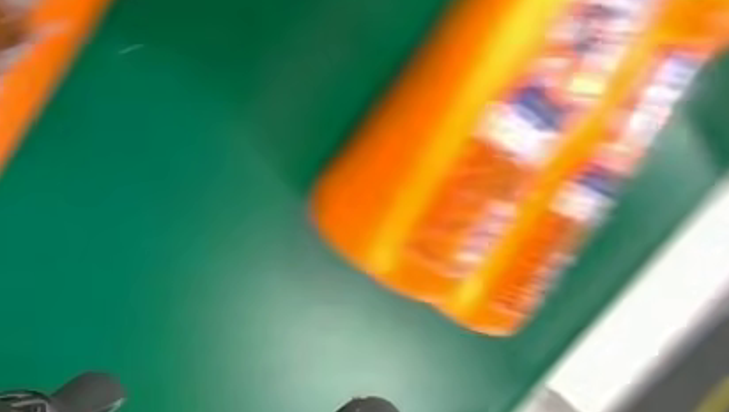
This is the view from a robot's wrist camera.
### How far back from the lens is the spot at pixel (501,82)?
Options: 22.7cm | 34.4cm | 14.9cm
34.4cm

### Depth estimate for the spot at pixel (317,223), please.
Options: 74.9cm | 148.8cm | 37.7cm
37.7cm

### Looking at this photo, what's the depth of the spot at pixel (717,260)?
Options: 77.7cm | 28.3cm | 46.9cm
77.7cm

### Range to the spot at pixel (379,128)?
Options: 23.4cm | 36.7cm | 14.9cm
36.7cm

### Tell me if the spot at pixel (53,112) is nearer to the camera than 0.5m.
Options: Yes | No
Yes

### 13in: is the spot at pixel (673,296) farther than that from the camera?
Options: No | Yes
Yes

